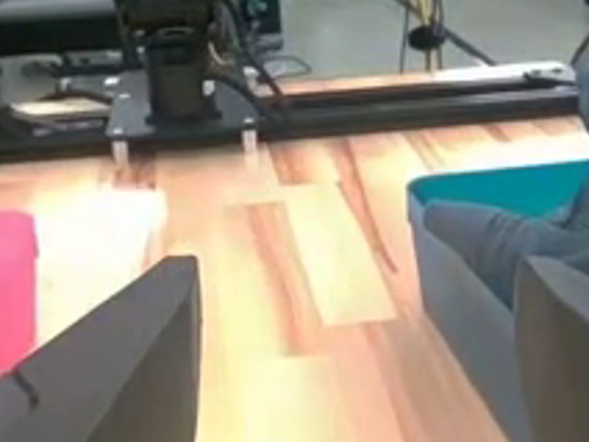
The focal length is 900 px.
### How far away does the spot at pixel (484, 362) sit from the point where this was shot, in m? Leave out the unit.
0.404

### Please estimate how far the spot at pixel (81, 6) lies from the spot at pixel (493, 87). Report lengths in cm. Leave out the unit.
51.4

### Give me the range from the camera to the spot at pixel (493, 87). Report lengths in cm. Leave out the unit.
83.9

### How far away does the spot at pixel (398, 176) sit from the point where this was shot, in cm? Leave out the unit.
68.2

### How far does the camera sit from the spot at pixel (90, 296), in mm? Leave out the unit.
531

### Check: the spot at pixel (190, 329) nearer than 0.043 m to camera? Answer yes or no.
No.

